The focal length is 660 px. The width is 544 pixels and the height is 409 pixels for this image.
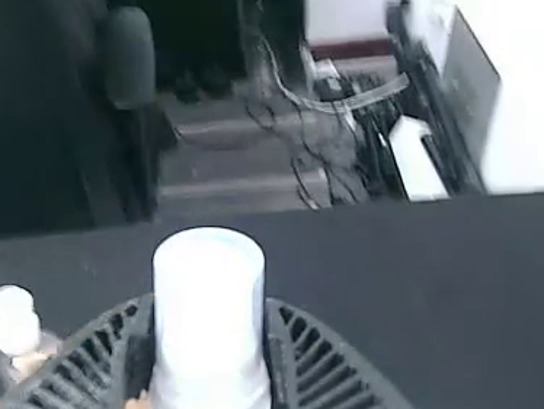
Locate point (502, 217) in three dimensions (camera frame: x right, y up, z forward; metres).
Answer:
(0.176, -0.010, 0.515)

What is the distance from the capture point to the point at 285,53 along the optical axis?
1852 mm

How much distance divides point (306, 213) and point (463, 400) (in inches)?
7.38

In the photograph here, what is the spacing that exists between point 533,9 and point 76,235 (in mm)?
699

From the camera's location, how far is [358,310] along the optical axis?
0.473m

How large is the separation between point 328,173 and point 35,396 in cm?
145.9

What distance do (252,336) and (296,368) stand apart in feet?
0.059

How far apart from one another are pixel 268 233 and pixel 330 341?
414mm

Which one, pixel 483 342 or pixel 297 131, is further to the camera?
pixel 297 131

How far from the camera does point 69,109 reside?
686 millimetres

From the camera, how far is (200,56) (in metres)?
1.749

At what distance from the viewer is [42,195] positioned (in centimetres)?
77.0

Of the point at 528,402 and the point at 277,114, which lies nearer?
the point at 528,402

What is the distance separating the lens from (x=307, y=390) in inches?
4.03

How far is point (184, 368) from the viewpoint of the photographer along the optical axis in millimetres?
122

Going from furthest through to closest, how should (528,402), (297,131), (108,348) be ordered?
(297,131) > (528,402) > (108,348)

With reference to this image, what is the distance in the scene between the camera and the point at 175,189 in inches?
61.47

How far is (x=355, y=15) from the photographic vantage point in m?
1.747

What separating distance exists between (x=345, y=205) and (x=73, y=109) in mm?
322

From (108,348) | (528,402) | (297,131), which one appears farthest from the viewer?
(297,131)

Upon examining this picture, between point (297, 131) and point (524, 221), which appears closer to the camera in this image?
point (524, 221)

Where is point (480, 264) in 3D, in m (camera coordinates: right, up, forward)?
(0.152, -0.044, 0.489)

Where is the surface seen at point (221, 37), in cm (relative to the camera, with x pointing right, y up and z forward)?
(-13.1, 43.7, 172.1)
